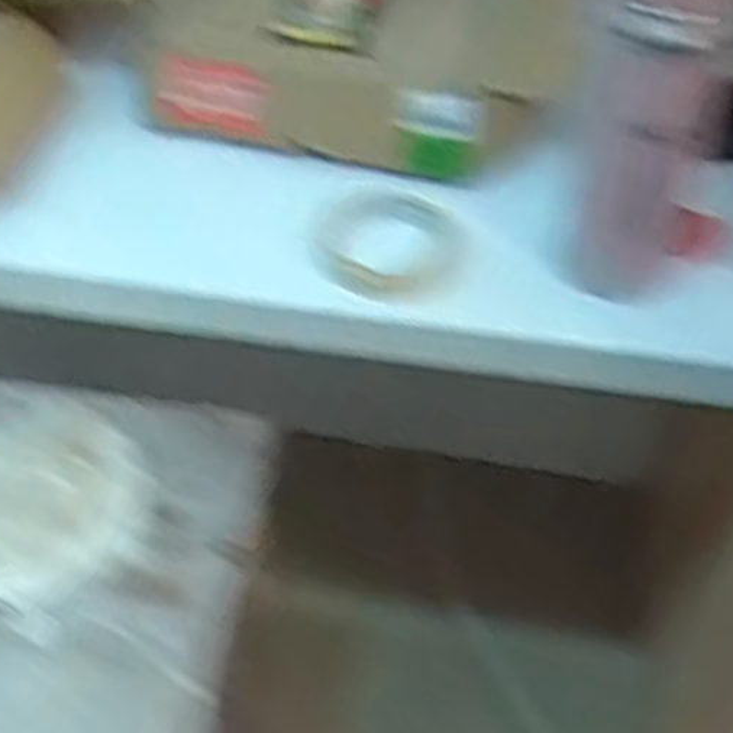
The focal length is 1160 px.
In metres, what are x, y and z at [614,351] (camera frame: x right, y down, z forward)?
(0.170, -0.011, 0.802)

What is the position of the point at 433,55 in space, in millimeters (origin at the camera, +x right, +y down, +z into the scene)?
(56, -259, 962)

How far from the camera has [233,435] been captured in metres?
0.953

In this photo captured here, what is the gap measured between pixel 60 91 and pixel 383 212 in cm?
29.0

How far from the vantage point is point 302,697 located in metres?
1.524

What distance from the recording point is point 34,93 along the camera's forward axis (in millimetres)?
931

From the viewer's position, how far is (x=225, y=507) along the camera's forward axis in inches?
35.59

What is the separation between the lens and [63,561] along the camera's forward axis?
0.857 m

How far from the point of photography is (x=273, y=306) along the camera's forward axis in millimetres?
812

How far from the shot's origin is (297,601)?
61.11 inches

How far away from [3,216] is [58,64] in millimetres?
187

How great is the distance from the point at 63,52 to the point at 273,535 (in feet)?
2.832

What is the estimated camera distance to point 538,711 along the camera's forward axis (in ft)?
4.856

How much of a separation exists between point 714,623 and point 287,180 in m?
0.782

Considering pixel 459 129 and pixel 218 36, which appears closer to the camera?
pixel 459 129

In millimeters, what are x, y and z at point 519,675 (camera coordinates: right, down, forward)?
(194, 395, 1497)

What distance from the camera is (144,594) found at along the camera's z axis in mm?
846

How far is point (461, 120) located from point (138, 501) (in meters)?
0.383

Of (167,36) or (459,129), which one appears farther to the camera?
(167,36)

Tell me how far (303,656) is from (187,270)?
0.842 meters

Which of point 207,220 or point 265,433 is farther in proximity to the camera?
point 265,433
